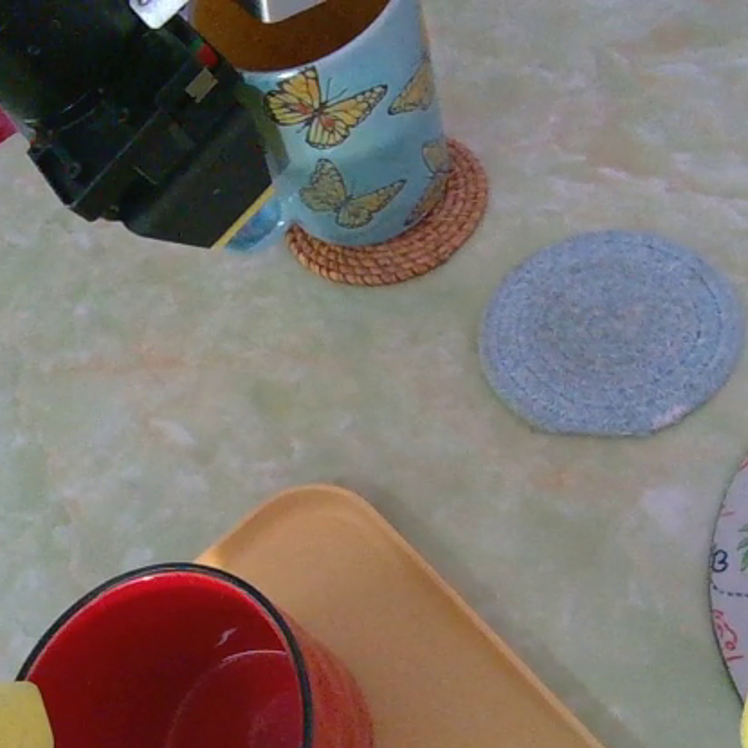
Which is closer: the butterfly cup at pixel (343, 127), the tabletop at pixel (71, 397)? the butterfly cup
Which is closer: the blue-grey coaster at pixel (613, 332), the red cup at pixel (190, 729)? the red cup
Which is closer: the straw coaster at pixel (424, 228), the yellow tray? the yellow tray
